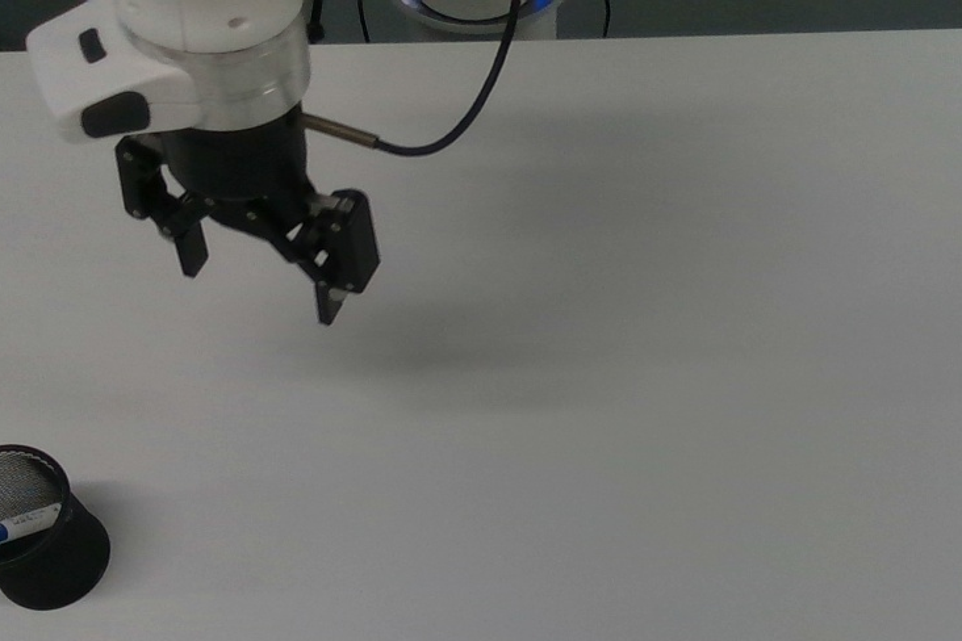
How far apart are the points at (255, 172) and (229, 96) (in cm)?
5.7
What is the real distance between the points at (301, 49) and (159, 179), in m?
0.17
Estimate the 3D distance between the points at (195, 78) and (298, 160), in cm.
9.0
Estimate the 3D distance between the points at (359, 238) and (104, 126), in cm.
15.4
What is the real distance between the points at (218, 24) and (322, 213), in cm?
14.2
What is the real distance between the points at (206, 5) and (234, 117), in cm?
6.1
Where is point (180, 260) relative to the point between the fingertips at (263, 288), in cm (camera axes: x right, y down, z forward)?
-4.7, -1.5, -1.4
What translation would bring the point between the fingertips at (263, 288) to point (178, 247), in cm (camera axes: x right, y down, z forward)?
-4.5, -2.1, -2.5
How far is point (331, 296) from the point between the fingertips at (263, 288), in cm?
5.7
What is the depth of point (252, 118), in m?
0.57
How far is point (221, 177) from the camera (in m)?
0.61
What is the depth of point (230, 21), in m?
0.53
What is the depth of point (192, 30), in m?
0.52
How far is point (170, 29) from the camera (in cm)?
52.4
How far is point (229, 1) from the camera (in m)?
0.52
